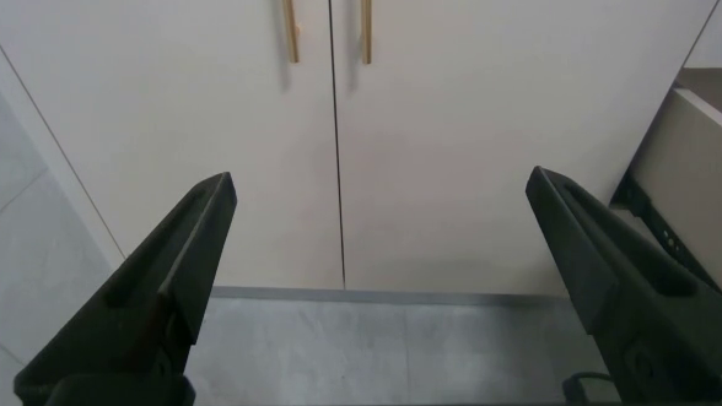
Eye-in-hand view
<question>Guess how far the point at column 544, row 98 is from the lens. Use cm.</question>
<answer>48.2 cm</answer>
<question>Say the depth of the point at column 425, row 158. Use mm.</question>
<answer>536 mm</answer>
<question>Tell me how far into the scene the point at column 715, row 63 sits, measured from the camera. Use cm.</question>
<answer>45.5 cm</answer>
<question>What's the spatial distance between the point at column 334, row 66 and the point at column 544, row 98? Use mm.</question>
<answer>252 mm</answer>
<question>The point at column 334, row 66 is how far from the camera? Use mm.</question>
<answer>451 mm</answer>
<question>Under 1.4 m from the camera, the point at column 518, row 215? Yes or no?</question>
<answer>yes</answer>
